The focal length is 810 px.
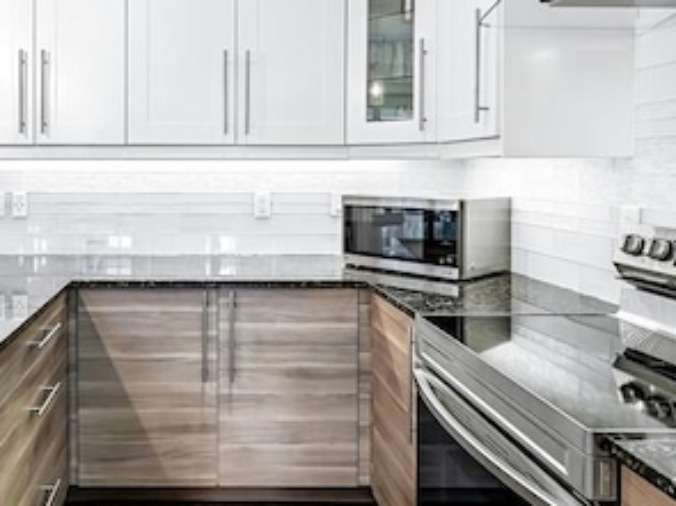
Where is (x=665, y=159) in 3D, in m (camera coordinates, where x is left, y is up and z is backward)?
(-0.88, 0.26, -2.36)

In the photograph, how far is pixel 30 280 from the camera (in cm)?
279

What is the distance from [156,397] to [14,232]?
3.58 feet

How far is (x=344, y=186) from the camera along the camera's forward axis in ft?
11.9

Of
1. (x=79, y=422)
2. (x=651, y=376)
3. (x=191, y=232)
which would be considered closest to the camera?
(x=651, y=376)

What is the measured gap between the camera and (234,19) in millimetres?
3191

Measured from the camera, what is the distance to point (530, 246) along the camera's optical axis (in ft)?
10.3

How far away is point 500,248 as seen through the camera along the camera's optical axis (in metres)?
3.21

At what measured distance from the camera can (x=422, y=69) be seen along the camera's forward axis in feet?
9.87

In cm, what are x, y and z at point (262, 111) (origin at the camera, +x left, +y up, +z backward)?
(31, 58, -325)

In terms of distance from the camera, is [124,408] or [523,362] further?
[124,408]

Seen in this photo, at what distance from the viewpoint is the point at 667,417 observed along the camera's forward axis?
1464mm

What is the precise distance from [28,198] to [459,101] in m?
1.89

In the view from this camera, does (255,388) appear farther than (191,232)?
No

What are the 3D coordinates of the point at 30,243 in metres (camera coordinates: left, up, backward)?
(1.36, 0.03, -3.42)

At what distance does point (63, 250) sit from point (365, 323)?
1395mm

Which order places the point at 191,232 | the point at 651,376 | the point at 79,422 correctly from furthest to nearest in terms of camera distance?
the point at 191,232 > the point at 79,422 > the point at 651,376

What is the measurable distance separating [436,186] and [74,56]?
1.66 m

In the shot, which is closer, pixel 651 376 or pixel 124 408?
pixel 651 376

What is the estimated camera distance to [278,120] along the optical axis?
3.27m

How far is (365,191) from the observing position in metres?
3.64

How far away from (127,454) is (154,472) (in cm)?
12

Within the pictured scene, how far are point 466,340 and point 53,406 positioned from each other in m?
1.37
